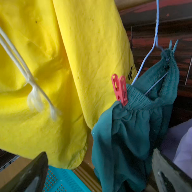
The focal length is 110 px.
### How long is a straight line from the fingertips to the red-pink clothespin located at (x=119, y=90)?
4.3 in

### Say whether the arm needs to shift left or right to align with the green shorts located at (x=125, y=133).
Right

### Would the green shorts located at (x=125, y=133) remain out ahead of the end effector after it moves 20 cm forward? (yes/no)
No

